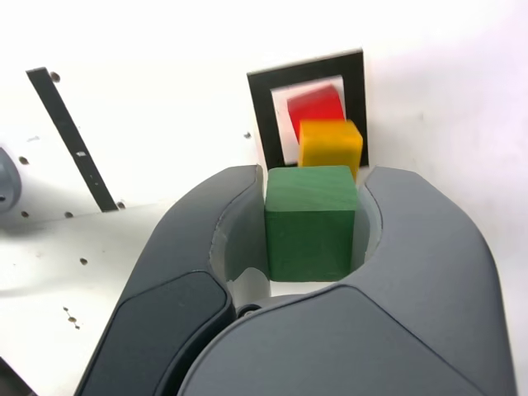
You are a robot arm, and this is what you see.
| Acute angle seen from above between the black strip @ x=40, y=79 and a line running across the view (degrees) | 77 degrees |
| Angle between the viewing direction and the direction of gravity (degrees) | 30 degrees |
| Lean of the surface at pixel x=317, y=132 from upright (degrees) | 5 degrees |
